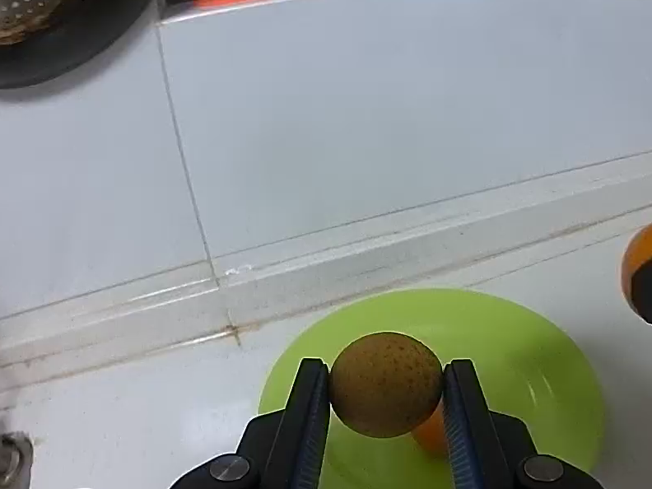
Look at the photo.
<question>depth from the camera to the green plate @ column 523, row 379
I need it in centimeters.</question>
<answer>About 32.6 cm</answer>
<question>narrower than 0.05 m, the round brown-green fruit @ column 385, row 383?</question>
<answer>Yes</answer>
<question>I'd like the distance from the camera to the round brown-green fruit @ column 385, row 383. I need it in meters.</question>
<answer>About 0.106 m</answer>
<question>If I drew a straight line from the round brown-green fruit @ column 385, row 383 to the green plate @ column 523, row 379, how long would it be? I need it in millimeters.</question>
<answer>About 246 mm</answer>
